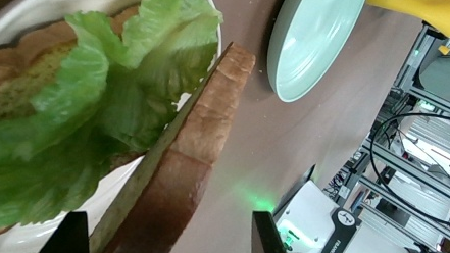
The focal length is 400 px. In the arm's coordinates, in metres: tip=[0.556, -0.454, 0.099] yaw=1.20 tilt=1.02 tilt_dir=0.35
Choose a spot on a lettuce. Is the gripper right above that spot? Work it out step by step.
Lettuce: pixel (90, 120)
Spot straight below the gripper: (71, 138)
Gap right in the image ≈ 0.014 m
Gap up in the image ≈ 0.000 m
Image right, in the arm's axes = (cos(yaw), sin(yaw)) = (cos(1.20), sin(1.20)) = (0.362, 0.932)
Image up, in the arm's axes = (-sin(yaw), cos(yaw)) = (-0.932, 0.362)
Move = gap right · image right + gap up · image up = 0.014 · (0.362, 0.932) + 0.000 · (-0.932, 0.362) = (0.005, 0.013) m
Target = tip + move = (0.556, -0.454) + (0.005, 0.013) = (0.561, -0.441) m
Distance to move = √(0.005² + 0.013²) = 0.014 m
Lined up (within 0.02 m)? 0.014 < 0.02, so yes
